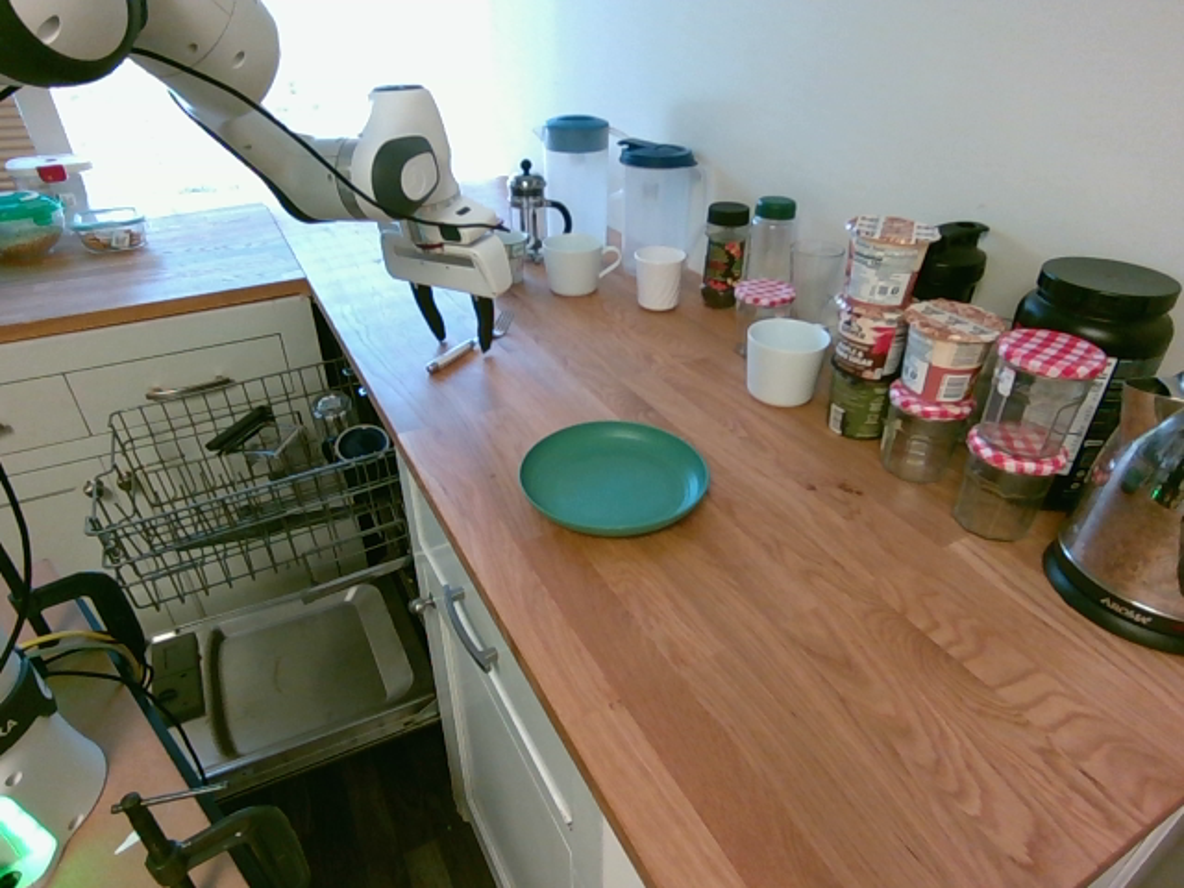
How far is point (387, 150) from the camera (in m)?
0.768
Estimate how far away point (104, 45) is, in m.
0.433
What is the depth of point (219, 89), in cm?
58.7
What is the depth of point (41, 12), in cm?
39.9
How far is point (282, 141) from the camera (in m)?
0.777
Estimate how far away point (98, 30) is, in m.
0.425
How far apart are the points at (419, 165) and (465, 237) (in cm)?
10.1
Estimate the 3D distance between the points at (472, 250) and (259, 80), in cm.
32.3
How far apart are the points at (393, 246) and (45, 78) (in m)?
0.556
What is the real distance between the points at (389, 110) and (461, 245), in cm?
16.9
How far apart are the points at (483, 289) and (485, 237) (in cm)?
6.6
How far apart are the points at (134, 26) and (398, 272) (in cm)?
55.8
